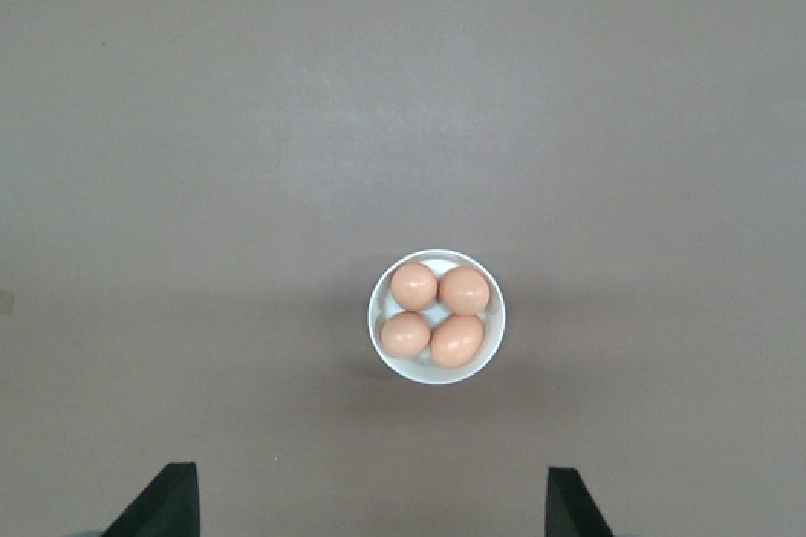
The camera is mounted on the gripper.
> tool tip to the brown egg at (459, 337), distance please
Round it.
14 inches
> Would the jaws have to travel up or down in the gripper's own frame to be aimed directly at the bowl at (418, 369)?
down
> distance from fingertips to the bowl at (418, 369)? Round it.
14 inches
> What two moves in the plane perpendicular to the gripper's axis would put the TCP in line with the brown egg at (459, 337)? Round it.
right: 2 inches, down: 2 inches
